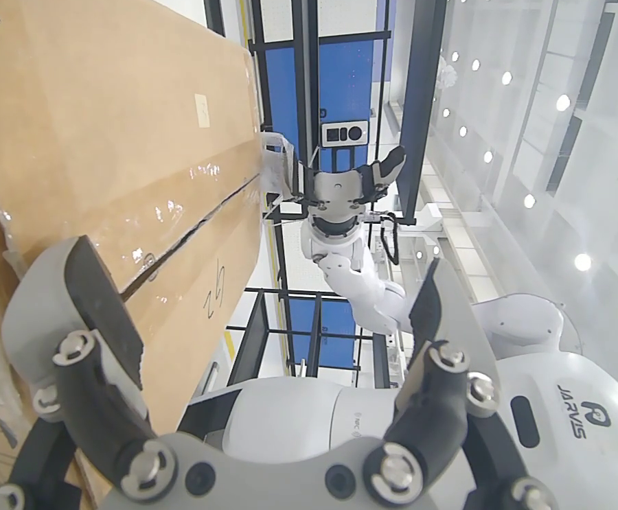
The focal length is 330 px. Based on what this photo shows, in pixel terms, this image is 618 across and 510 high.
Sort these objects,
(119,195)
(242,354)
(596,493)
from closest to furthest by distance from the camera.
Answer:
1. (119,195)
2. (596,493)
3. (242,354)

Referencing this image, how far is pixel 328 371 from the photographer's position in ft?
13.215

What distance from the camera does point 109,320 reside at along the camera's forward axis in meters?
0.085

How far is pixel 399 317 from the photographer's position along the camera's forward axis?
646mm

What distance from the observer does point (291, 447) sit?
0.528 m

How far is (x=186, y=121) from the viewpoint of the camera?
19.4 centimetres

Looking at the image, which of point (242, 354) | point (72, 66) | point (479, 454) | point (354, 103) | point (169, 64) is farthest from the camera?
point (354, 103)

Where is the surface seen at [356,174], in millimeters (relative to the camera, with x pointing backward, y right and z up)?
(-397, 55, 95)

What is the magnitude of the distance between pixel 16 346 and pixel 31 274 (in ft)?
0.061

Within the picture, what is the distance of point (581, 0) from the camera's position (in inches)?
143.84

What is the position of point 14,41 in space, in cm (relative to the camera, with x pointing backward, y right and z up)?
(-7.8, -8.2, 6.0)

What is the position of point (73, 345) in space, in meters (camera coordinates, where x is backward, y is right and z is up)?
(-0.073, -0.057, -0.022)

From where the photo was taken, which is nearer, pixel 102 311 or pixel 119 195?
pixel 102 311

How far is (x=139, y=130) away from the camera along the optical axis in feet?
0.478

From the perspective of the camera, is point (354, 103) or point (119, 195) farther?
point (354, 103)

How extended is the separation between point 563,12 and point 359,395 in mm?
5425

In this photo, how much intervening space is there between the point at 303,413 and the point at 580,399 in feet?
1.258

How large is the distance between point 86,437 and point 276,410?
57.0 centimetres

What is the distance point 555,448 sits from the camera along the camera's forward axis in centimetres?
39.2

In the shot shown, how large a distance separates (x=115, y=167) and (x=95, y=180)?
0.016 meters

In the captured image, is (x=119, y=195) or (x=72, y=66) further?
(x=119, y=195)

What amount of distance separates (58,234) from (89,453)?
0.071 m

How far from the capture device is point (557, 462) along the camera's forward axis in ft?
1.251
